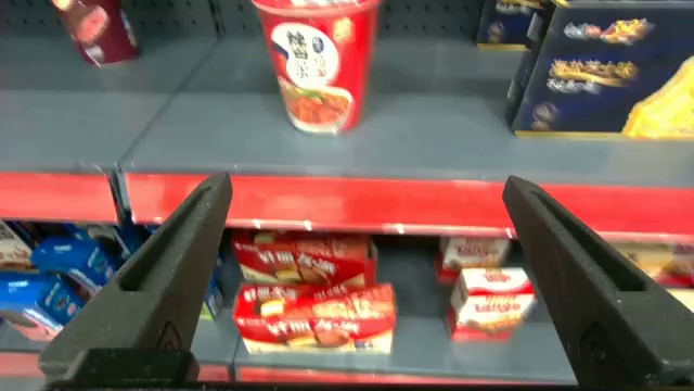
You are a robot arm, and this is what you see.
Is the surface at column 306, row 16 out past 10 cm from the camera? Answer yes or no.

yes

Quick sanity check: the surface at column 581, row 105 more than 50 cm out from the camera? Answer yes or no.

no

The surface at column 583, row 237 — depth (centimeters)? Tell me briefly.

About 9.2 cm from the camera.

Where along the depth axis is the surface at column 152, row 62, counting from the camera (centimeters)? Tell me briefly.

Roughly 44.3 cm from the viewpoint.

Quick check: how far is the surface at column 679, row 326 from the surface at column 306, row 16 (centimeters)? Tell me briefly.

Around 26.9 cm, point to point.

